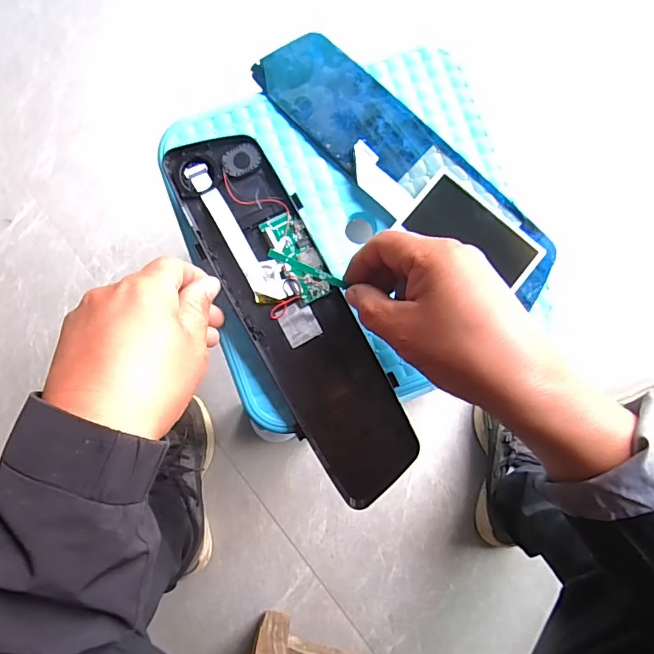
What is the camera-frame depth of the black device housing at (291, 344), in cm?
33.4
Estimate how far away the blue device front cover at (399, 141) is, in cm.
35.6
